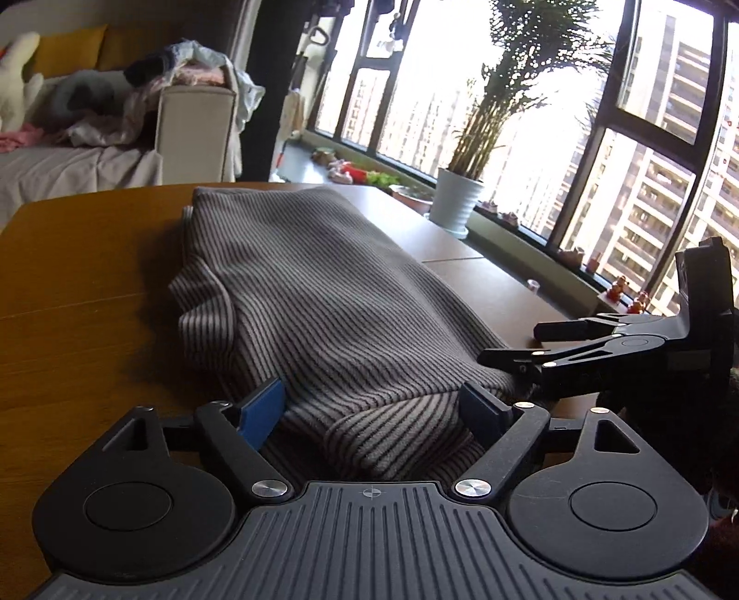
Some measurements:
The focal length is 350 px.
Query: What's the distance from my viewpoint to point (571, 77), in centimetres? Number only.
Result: 149.2
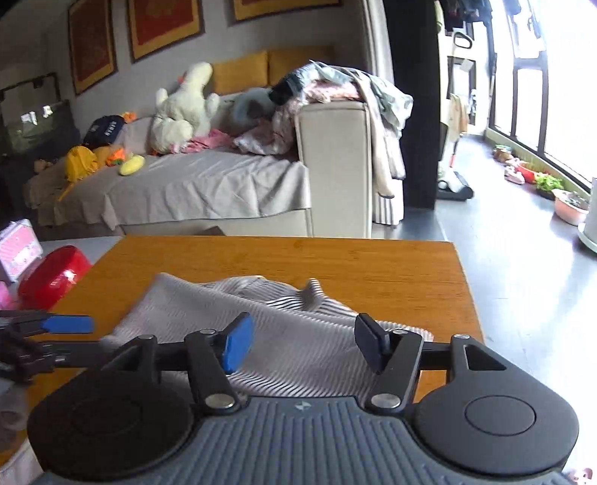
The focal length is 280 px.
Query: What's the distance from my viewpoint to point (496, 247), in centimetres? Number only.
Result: 118.1
